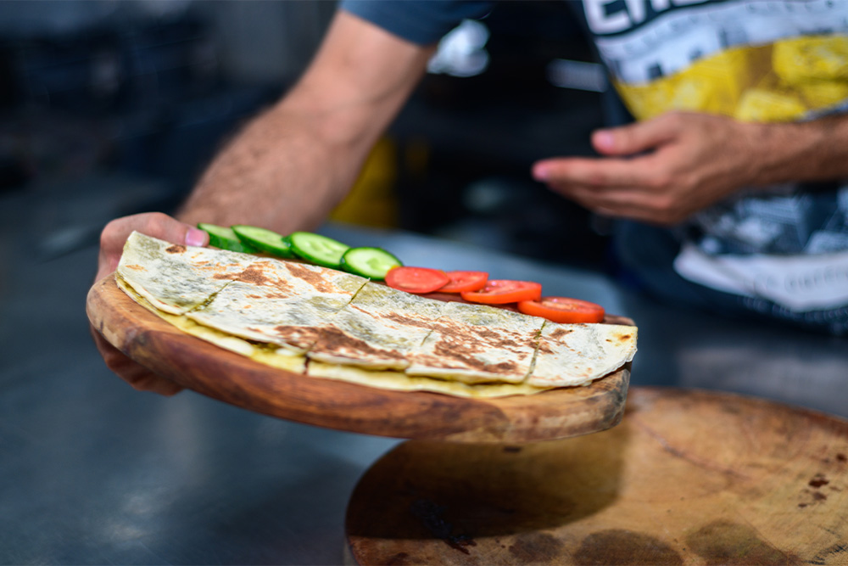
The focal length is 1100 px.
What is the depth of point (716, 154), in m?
0.91
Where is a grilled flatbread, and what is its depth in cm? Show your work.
Position in the image: (362, 327)
Opposite edges: (116, 276), (621, 365)
Size in the image = √((621 - 116)² + (365 - 276)²) = 513 px
Real size ≈ 30.9 cm
Depth = focal length × real size / size in the image = 1100 × 30.9 / 513 = 66.3 cm
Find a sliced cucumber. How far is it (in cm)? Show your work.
Position in the image: (369, 262)
Opposite edges: (342, 260), (403, 264)
Size in the image = √((403 - 342)² + (264 - 260)²) = 61 px
Real size ≈ 4.2 cm
Depth = focal length × real size / size in the image = 1100 × 4.2 / 61 = 75.7 cm
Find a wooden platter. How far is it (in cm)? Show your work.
Position in the image: (345, 395)
Opposite edges: (95, 327), (612, 425)
Size in the image = √((612 - 95)² + (425 - 327)²) = 526 px
Real size ≈ 29.1 cm
Depth = focal length × real size / size in the image = 1100 × 29.1 / 526 = 60.9 cm
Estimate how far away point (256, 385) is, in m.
0.60
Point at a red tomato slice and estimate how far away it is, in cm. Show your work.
Position in the image: (563, 310)
Opposite edges: (518, 305), (603, 313)
Size in the image = √((603 - 518)² + (313 - 305)²) = 85 px
Real size ≈ 5.7 cm
Depth = focal length × real size / size in the image = 1100 × 5.7 / 85 = 73.8 cm
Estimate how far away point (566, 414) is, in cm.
62.3
